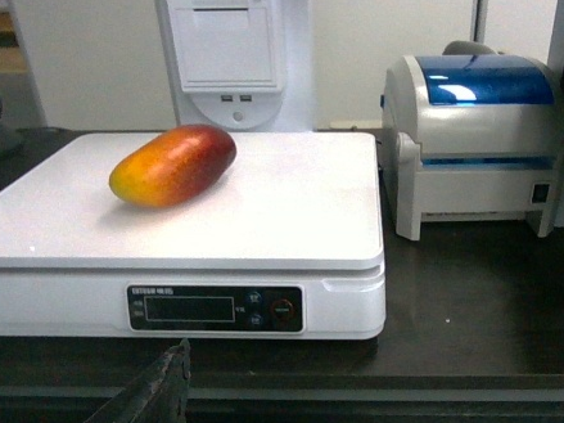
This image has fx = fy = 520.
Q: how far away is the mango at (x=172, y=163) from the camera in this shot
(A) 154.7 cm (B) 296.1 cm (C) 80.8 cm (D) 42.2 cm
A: (D)
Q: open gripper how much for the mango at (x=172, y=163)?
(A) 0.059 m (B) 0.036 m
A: (A)
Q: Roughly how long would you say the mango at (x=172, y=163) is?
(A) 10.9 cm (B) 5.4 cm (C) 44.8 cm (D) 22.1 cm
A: (A)
